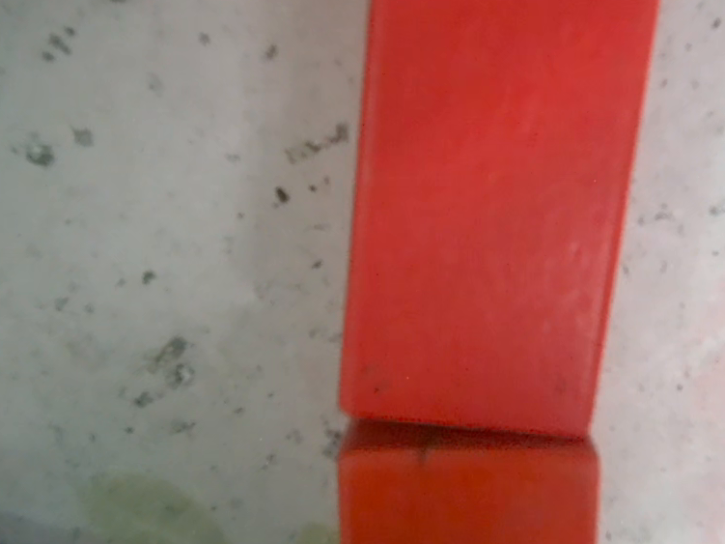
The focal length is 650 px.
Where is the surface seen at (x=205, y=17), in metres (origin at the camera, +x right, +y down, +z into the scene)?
(-0.020, -0.032, 0.092)

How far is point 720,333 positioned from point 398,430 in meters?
0.055

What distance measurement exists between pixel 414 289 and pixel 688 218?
4.9 centimetres

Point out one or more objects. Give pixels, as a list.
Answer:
- red block [462,520]

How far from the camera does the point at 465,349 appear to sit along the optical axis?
0.068 metres

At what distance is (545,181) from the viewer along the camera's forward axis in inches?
2.49

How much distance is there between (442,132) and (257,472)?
6.4 centimetres

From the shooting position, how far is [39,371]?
0.105 m

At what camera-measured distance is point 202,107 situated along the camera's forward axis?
94 mm

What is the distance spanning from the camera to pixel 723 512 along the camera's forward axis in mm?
99

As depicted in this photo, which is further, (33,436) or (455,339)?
(33,436)

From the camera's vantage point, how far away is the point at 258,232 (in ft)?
0.319

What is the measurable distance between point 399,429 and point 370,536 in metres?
0.011

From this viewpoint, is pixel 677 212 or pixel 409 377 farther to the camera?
pixel 677 212

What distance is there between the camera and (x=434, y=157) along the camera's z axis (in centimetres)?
6.4

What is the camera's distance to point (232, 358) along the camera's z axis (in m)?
0.102

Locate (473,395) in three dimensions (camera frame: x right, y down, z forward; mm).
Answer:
(12, 12, 69)
